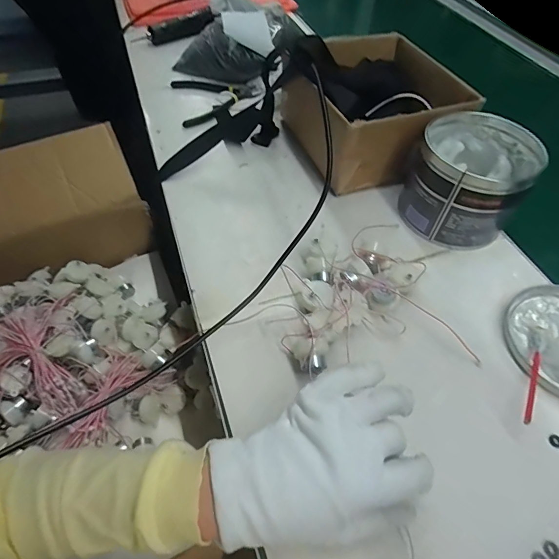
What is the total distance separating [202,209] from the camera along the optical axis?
1.529ft

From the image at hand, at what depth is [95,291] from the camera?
1.722 feet

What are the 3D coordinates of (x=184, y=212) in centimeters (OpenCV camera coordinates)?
(-11.7, -8.2, 46.5)

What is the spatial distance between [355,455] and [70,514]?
0.19m

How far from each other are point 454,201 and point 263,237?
212 millimetres

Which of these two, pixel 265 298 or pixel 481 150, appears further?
pixel 481 150

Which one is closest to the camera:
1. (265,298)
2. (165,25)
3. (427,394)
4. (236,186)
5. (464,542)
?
(464,542)

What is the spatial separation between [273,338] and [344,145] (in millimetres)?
231

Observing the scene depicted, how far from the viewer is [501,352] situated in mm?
365

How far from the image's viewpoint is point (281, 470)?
240 millimetres

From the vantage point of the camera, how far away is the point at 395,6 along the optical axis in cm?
131.1

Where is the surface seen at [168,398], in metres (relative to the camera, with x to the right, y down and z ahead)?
(-0.137, 0.148, 0.468)

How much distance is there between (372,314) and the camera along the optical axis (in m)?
0.38

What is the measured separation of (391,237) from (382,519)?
286mm

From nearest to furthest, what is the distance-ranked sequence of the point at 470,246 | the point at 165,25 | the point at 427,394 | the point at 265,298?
the point at 427,394 → the point at 265,298 → the point at 470,246 → the point at 165,25

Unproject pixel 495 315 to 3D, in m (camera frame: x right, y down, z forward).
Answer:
(0.224, 0.037, 0.391)

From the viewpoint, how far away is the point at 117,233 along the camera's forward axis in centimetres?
58.7

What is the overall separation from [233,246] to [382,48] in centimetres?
37.7

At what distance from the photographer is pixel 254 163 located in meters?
0.54

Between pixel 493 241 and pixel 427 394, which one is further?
pixel 493 241

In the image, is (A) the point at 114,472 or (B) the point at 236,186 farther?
(B) the point at 236,186

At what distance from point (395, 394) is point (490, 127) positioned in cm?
35.1

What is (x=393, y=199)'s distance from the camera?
1.628 ft
